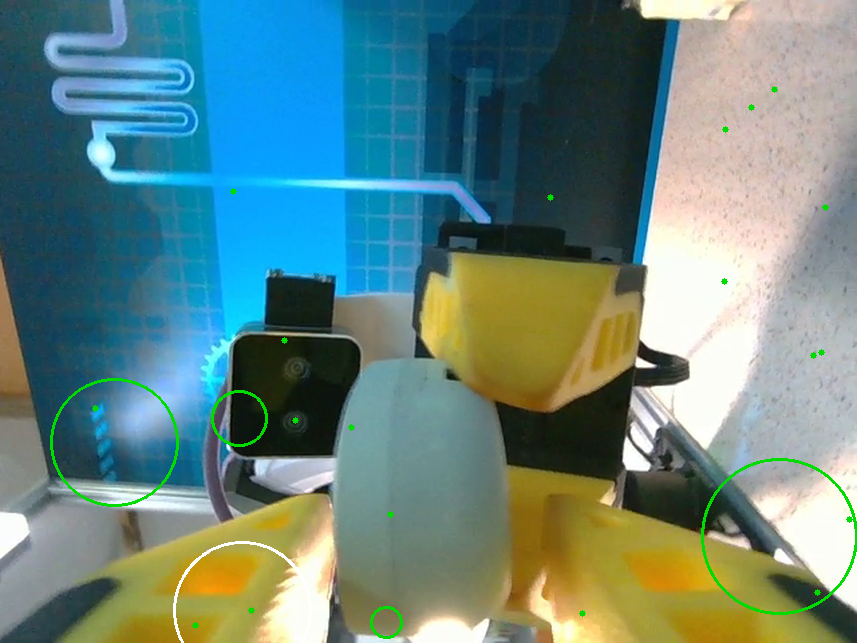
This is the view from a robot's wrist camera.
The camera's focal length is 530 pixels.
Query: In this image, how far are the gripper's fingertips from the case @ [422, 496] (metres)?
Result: 0.022
